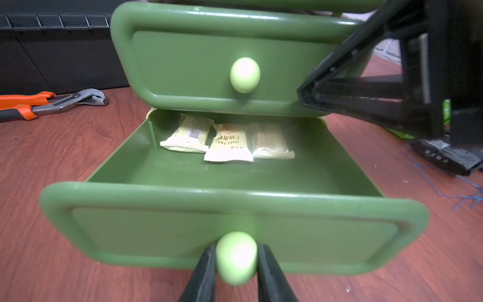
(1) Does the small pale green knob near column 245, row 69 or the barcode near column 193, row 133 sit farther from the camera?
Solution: barcode
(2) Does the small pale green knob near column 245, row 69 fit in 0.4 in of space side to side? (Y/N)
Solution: N.
